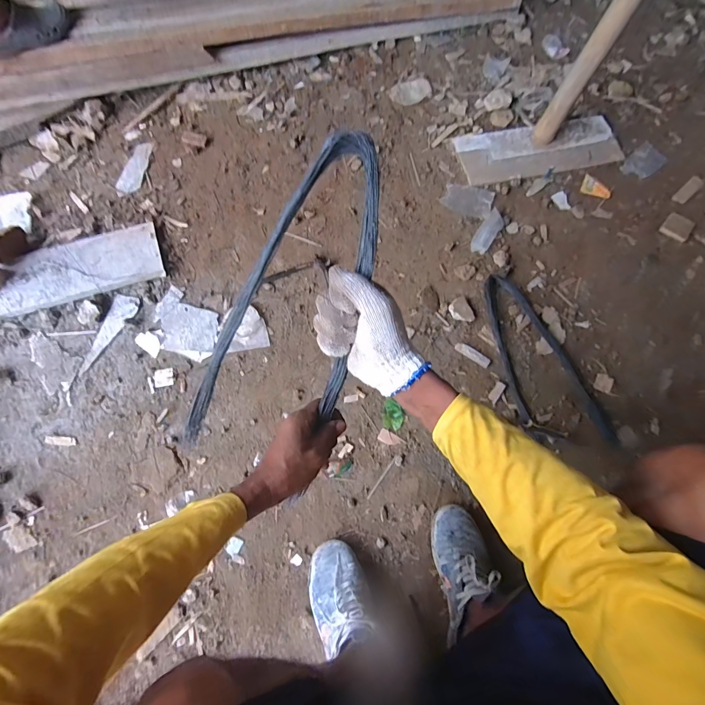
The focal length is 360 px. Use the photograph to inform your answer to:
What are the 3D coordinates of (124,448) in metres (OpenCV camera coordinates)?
(-0.483, 0.205, 0.768)

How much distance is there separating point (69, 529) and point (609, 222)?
4.967 ft

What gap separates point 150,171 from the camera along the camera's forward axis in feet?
3.38

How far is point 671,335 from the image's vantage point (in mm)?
871

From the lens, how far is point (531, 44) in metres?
1.34

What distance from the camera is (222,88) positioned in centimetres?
114.4

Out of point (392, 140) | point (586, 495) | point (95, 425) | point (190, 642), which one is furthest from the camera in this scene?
point (392, 140)

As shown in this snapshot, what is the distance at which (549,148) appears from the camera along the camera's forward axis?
1.13 metres

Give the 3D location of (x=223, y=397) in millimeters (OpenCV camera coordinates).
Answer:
(-286, 100, 806)

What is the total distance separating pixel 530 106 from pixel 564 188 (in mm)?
326

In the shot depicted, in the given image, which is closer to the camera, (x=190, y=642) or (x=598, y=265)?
(x=190, y=642)

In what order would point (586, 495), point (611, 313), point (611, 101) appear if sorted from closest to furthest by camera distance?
point (586, 495) → point (611, 313) → point (611, 101)

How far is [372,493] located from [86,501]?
1.907 feet

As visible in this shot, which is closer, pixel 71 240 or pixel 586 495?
pixel 586 495

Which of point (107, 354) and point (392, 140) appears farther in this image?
point (392, 140)

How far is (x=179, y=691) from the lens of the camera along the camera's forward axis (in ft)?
0.74

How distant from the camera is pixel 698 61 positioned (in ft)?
4.47

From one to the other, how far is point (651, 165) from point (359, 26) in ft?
3.40

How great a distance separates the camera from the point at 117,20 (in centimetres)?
105.7

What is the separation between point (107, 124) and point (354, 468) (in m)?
1.23

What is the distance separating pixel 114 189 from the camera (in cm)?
100.3

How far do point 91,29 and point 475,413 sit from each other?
1464mm

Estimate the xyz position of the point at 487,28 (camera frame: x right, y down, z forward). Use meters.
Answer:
(0.504, -1.209, 1.350)
